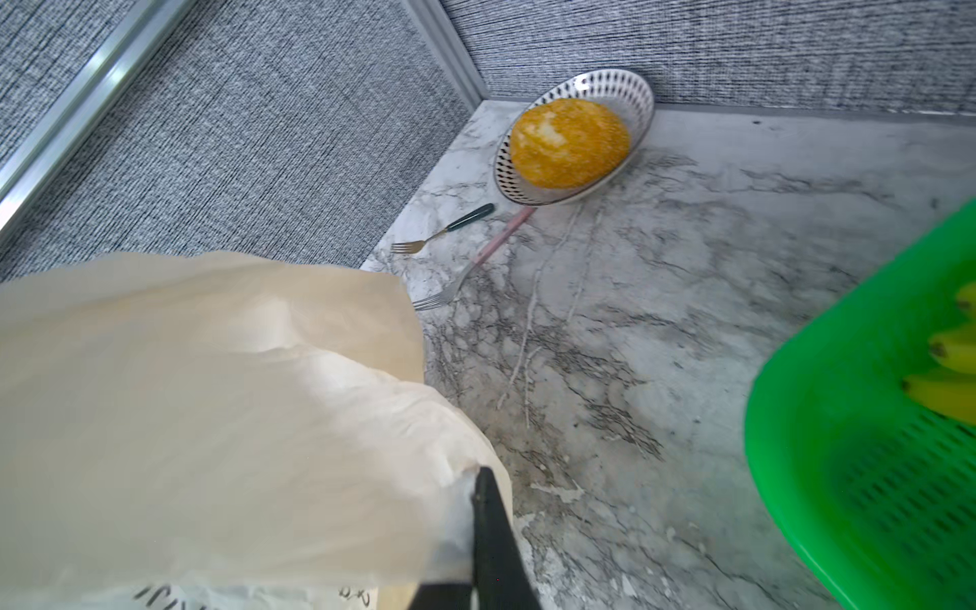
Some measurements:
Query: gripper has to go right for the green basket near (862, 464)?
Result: yes
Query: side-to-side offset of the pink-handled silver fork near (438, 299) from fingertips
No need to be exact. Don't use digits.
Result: left six centimetres
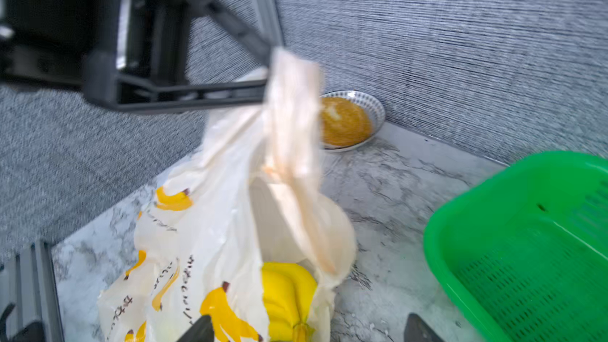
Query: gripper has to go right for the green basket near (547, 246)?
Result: yes
